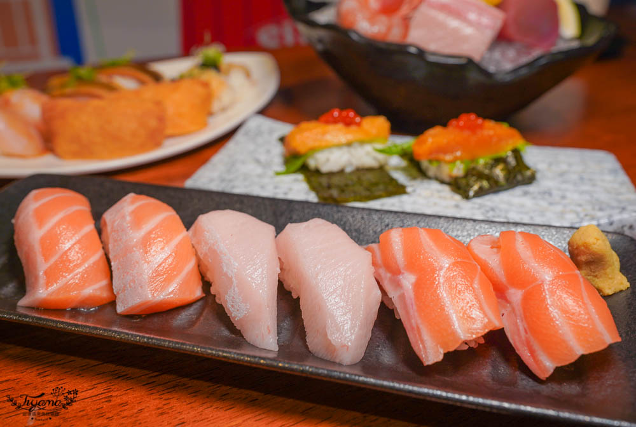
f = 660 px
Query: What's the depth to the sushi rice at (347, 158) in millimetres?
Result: 393
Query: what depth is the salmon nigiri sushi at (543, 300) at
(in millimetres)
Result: 252
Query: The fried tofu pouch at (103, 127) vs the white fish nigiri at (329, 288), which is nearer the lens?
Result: white fish nigiri
